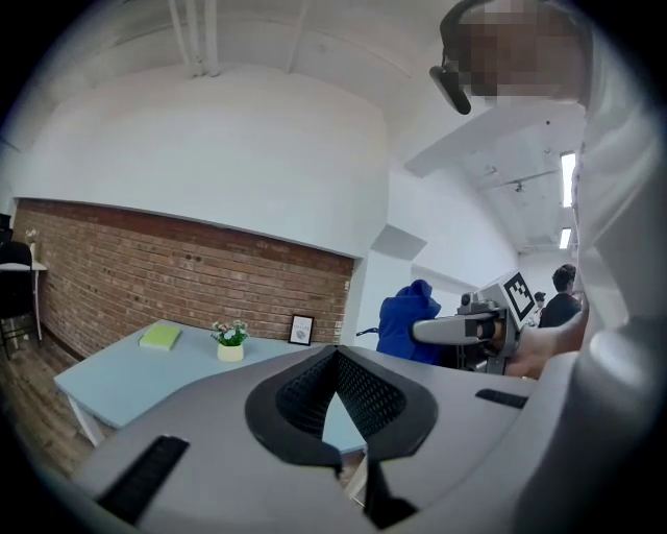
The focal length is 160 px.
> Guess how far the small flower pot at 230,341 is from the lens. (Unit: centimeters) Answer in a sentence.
The depth of the small flower pot at 230,341 is 61.8 centimeters.
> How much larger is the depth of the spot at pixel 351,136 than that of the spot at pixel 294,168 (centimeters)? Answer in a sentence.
Measured from the camera, the spot at pixel 351,136 sits behind the spot at pixel 294,168 by 16.7 centimeters.
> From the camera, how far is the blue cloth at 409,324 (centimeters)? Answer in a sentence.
Along the camera's viewing axis, the blue cloth at 409,324 is 16.2 centimeters out.
